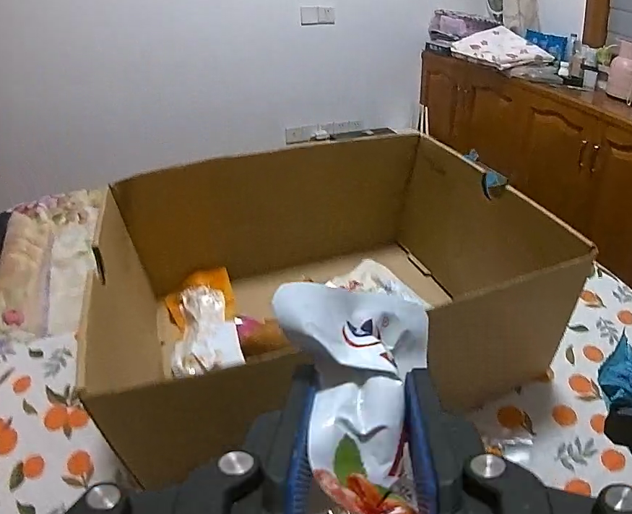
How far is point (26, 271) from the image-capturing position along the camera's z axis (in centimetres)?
80.9

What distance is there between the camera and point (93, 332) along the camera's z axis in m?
0.212

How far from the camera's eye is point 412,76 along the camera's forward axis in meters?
2.251

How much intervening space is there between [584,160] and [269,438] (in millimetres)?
1648

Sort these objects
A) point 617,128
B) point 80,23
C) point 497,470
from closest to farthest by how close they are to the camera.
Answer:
1. point 497,470
2. point 617,128
3. point 80,23

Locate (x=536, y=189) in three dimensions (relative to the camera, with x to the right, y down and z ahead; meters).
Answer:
(0.905, -0.284, 1.662)

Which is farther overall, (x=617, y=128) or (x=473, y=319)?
(x=617, y=128)

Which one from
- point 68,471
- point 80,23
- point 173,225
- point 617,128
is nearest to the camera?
point 68,471

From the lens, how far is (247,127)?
83.49 inches

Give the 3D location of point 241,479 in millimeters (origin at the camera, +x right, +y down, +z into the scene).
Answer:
(-15, 42, 76)

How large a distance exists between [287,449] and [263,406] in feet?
0.409

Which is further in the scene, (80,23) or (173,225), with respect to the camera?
(80,23)

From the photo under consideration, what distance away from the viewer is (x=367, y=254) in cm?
47.1

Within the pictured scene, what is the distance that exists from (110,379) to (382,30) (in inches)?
88.81

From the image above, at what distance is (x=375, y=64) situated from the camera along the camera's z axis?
2152 millimetres

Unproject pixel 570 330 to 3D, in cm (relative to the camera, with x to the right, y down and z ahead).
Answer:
(23.2, 6.8, 35.7)

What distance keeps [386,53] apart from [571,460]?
224.8cm

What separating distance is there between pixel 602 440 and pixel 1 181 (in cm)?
237.8

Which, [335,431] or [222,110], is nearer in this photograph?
[335,431]

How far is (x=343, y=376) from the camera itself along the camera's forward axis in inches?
4.43

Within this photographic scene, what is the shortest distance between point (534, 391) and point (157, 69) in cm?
199.6

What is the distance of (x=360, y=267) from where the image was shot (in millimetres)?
439

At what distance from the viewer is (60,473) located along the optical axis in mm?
254
